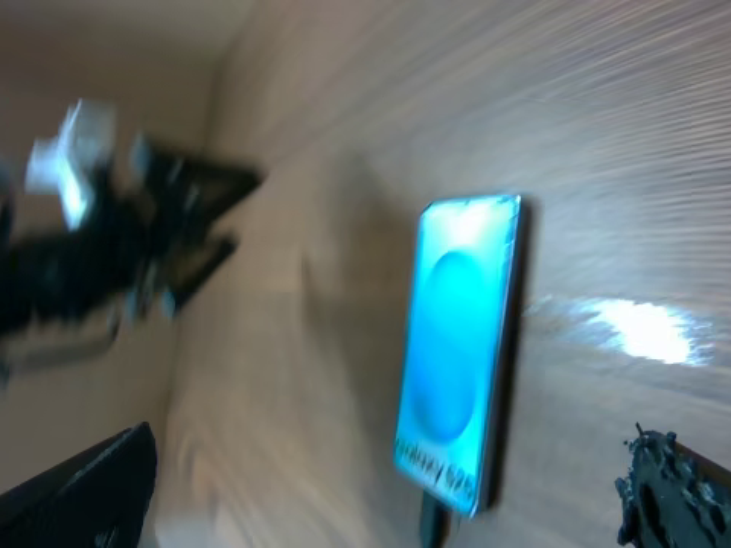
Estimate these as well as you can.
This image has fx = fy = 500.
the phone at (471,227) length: 14.3 cm.
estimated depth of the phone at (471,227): 23.3 cm.
